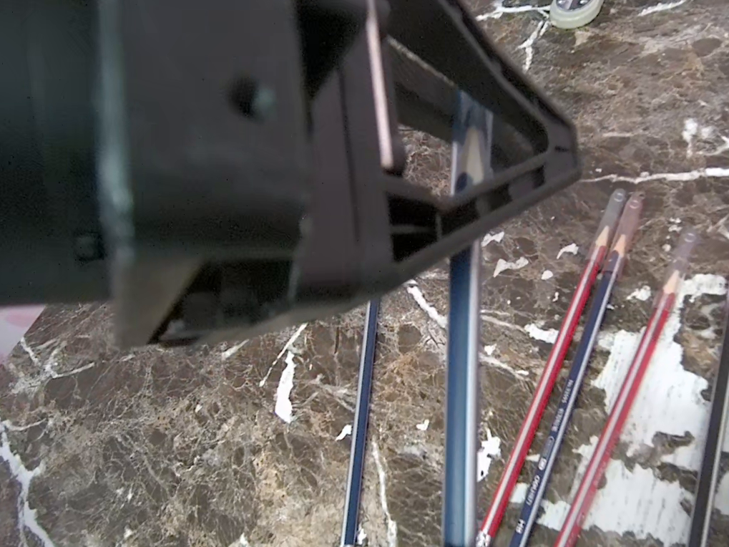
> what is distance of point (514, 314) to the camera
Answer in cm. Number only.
25.7
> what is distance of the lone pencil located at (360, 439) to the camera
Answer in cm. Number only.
26.0
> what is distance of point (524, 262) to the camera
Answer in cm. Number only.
27.0
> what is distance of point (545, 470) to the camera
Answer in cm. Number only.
20.4
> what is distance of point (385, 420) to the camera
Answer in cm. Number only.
26.2
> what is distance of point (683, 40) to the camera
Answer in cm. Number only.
29.5
